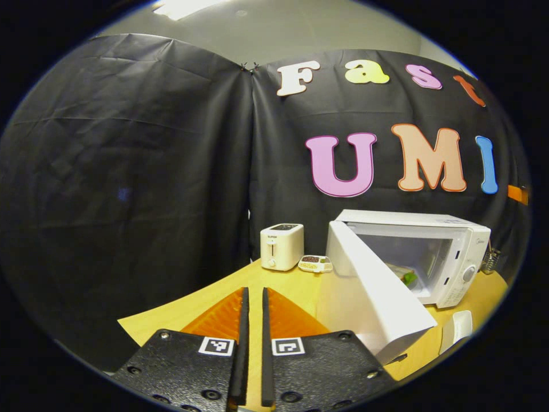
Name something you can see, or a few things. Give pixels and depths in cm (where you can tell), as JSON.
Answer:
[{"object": "white microwave", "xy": [429, 246]}, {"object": "wooden table", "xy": [203, 300], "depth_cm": 38.7}, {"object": "white toaster", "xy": [282, 246], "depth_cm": 61.0}]

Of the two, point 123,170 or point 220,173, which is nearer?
point 123,170

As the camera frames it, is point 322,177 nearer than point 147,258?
No

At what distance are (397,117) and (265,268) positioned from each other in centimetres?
86.1

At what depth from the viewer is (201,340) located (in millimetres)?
58

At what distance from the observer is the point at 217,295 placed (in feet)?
1.39

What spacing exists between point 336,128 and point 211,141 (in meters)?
0.53

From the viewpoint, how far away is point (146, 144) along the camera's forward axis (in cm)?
45.7

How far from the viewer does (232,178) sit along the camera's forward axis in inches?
31.83

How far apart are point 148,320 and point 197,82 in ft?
3.26

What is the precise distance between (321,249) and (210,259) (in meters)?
0.48

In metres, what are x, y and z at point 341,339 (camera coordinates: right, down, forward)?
(0.036, 0.073, 0.063)

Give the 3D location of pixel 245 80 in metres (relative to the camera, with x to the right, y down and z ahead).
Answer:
(-0.158, -0.904, 0.897)

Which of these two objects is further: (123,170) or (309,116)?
(309,116)

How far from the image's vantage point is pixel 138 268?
431 mm

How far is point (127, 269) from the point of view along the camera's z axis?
0.40 metres

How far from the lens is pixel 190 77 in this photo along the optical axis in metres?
0.56

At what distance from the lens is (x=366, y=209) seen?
0.66 meters
